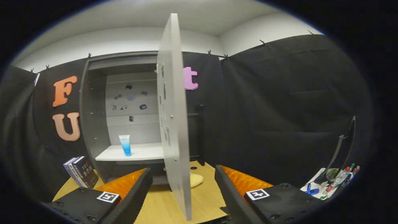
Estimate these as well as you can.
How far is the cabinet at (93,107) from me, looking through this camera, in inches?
~20.7 inches

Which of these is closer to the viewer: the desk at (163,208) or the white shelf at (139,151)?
The desk

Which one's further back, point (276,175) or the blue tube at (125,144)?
Point (276,175)

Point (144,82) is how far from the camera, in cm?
~80.6 centimetres

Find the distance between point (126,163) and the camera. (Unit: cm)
~77.6 centimetres

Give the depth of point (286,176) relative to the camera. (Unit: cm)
~76.6 centimetres

